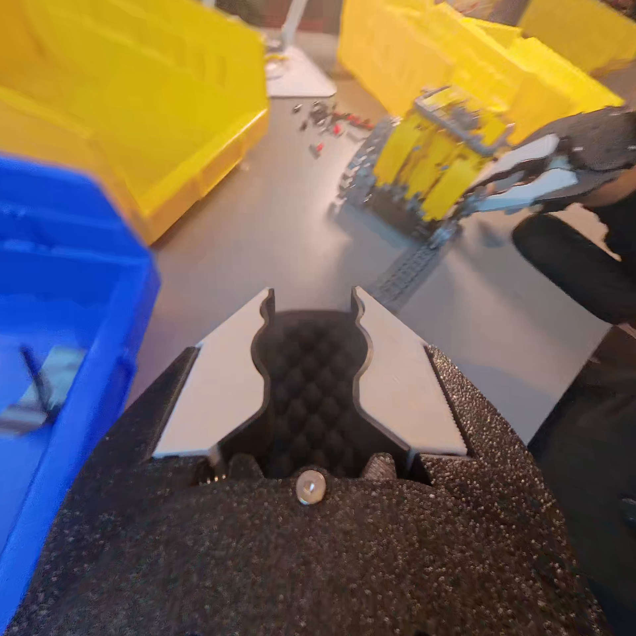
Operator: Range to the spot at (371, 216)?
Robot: 331 mm, roughly.
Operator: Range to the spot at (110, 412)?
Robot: 141 mm, roughly.
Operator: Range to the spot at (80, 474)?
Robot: 58 mm, roughly.
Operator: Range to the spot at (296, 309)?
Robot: 232 mm, roughly.
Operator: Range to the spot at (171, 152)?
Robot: 291 mm, roughly.
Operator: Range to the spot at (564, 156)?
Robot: 310 mm, roughly.
